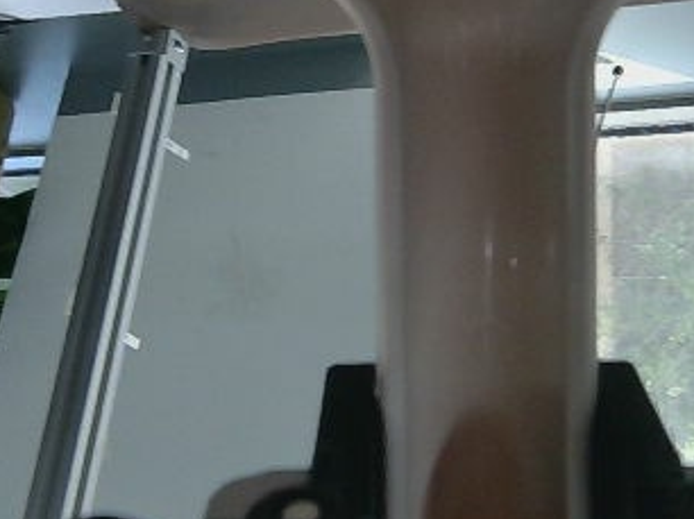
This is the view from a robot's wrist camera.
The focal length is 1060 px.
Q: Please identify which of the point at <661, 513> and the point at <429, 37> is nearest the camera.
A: the point at <661, 513>
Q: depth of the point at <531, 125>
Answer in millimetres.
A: 135 mm
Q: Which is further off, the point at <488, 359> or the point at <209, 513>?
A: the point at <488, 359>
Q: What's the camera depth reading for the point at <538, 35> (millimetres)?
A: 136 mm
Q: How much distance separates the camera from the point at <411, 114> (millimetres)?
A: 139 mm
